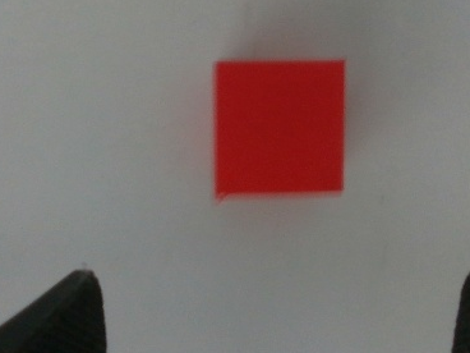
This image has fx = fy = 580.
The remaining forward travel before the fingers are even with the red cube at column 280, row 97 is 10.9 cm.
